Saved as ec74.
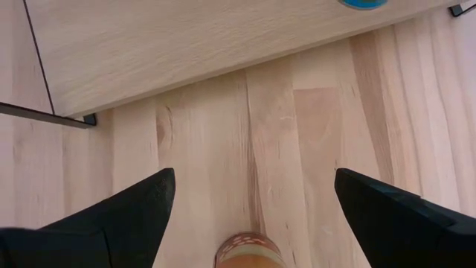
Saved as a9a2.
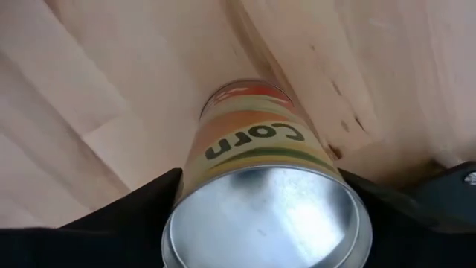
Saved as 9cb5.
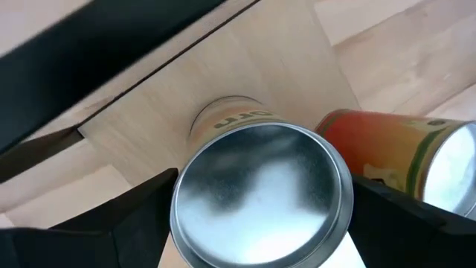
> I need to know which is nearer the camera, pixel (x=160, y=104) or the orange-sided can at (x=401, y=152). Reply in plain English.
The orange-sided can at (x=401, y=152) is nearer.
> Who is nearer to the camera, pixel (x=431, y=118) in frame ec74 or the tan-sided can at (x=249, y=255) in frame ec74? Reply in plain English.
Pretty sure it's the tan-sided can at (x=249, y=255) in frame ec74.
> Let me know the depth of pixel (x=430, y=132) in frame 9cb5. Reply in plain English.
Around 13.9 cm.
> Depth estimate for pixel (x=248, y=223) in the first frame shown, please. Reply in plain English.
23.2 cm, roughly.
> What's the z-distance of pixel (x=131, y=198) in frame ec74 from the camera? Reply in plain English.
Somewhere near 7.3 cm.
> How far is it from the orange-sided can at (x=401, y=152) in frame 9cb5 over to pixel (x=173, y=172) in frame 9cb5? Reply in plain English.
Estimated: 13.4 cm.
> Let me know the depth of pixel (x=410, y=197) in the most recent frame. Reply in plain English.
The camera is 7.5 cm from pixel (x=410, y=197) in the most recent frame.
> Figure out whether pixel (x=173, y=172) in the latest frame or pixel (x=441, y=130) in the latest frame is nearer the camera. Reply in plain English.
pixel (x=173, y=172) in the latest frame
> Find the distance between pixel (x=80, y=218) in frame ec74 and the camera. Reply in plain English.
Looks like 6.2 cm.
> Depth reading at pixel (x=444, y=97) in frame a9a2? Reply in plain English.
The depth is 15.7 cm.
